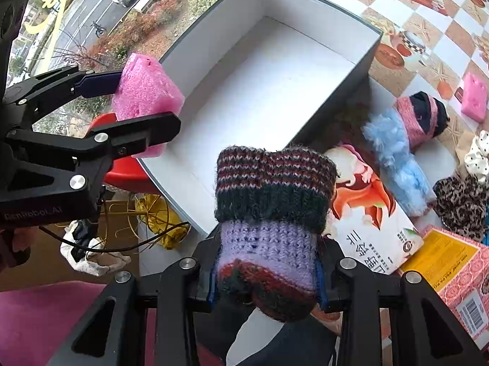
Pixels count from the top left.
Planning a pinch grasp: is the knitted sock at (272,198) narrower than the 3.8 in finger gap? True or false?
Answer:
true
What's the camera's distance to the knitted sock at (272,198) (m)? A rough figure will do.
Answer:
approximately 0.08 m
